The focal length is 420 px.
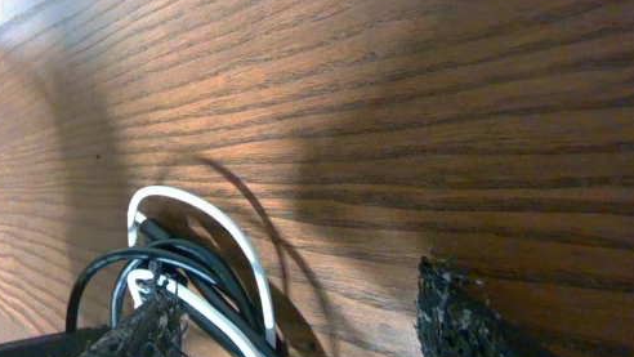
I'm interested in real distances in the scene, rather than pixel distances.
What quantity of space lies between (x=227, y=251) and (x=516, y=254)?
0.091 metres

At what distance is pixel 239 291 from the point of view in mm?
133

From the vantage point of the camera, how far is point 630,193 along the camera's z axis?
75 mm

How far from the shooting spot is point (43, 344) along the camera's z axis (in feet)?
0.585

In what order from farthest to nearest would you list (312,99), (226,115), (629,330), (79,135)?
1. (79,135)
2. (226,115)
3. (312,99)
4. (629,330)

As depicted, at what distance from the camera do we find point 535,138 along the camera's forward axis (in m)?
0.083

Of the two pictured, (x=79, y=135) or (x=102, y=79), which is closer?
(x=102, y=79)

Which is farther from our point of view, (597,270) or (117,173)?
(117,173)

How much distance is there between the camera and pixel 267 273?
133 millimetres

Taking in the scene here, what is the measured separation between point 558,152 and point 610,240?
0.058 feet

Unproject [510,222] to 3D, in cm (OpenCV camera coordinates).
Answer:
(3.9, 0.9, 8.7)

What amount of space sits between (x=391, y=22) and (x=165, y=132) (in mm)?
101

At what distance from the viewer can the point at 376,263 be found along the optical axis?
0.108 meters

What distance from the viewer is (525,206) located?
85mm

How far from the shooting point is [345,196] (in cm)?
11.1

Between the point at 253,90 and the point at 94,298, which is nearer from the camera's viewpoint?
the point at 253,90

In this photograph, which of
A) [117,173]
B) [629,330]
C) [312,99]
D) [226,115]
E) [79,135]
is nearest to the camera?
[629,330]

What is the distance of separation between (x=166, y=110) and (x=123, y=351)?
0.109 meters

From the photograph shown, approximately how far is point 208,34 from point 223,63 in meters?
0.013

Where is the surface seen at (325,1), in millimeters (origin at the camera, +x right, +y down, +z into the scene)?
(2, -46, 109)

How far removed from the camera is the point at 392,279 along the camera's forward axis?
4.14 inches

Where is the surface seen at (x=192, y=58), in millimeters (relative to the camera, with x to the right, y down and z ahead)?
(-45, -43, 146)
